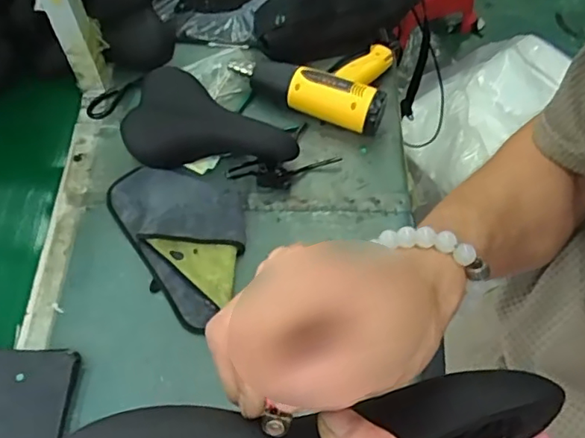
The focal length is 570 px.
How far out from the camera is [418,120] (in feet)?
4.656

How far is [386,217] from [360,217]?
0.128ft

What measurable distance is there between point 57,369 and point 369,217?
476mm

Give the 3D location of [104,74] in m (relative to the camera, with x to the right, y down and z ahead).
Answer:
(-0.320, -0.247, 0.973)

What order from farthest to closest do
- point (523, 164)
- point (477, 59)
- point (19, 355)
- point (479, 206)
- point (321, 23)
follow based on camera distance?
point (477, 59) > point (321, 23) > point (19, 355) > point (523, 164) > point (479, 206)

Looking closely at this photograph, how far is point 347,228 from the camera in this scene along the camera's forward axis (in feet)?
2.767

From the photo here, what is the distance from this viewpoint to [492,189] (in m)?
0.376

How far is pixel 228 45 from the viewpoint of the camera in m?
1.043

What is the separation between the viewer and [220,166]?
2.963ft

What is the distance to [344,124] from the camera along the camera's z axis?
924 millimetres

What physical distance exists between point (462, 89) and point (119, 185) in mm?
892

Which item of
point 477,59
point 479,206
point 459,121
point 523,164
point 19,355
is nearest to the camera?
point 479,206

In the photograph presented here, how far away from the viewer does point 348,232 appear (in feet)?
2.764

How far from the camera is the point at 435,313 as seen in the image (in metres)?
0.269

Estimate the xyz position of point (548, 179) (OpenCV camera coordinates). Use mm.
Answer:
(176, -27, 387)

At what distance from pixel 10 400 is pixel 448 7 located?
1919 mm

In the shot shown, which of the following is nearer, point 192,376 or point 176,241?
point 192,376

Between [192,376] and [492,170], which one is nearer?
[492,170]

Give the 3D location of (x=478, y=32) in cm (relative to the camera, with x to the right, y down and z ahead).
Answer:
(73.2, -73.5, 221.6)

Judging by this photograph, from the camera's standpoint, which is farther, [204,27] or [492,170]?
[204,27]

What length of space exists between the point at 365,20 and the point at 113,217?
21.46 inches

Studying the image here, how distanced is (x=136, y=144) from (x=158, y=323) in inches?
10.92

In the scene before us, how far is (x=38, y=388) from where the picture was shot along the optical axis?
27.99 inches
